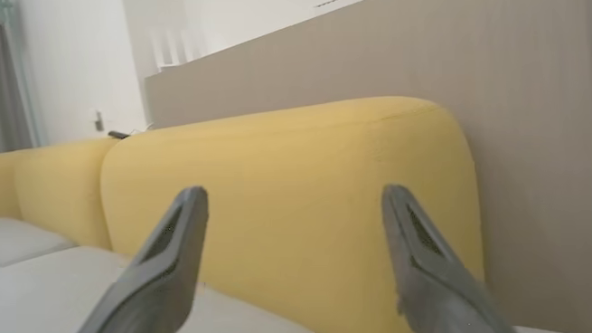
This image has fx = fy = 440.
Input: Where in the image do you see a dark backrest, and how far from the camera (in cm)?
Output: I can't find the dark backrest in this picture.
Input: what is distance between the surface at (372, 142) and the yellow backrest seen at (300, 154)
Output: Estimated: 13.1cm.
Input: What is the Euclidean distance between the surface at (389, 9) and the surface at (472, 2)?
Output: Best guess: 17.6cm.
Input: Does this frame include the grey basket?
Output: nope
